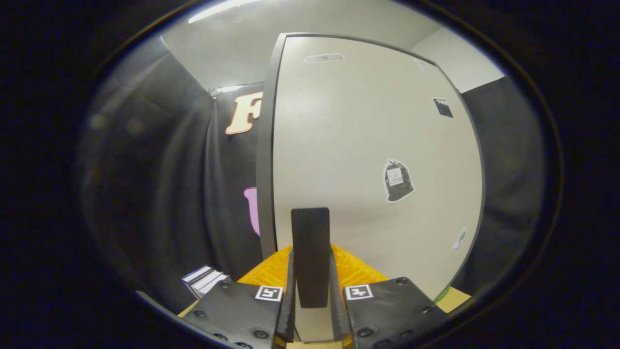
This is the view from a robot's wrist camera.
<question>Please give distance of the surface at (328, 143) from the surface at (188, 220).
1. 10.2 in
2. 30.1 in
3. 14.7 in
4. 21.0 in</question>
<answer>2.</answer>
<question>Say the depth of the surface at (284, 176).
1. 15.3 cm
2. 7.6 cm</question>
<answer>1.</answer>
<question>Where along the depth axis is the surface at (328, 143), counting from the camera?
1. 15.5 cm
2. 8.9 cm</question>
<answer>1.</answer>
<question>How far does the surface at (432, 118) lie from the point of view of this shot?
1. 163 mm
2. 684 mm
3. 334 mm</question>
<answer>1.</answer>
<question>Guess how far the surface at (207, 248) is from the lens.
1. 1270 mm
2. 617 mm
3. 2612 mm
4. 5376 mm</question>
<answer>2.</answer>
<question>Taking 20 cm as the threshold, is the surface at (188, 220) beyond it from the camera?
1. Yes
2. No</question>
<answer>1.</answer>
